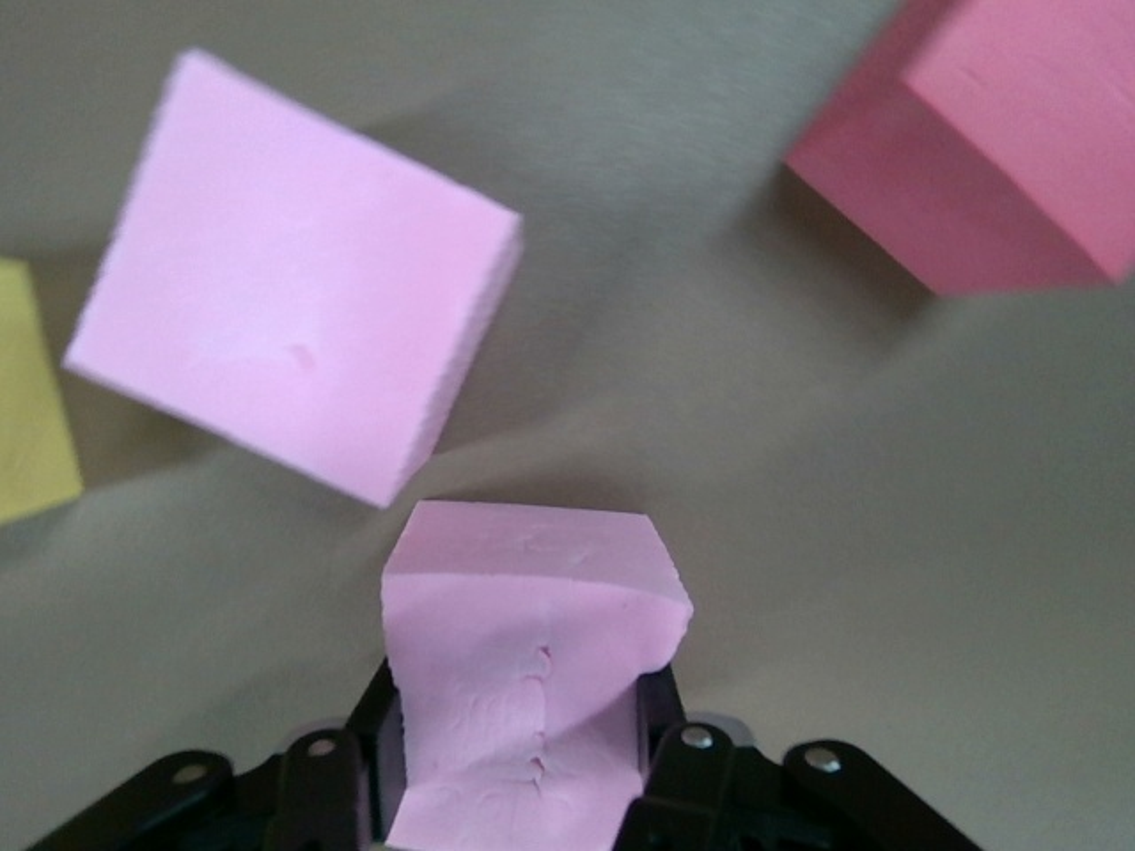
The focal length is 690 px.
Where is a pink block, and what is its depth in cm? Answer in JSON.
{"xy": [302, 284], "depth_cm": 12.1}
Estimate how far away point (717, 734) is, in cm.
11.6
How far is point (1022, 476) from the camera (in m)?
0.20
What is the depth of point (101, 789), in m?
0.19
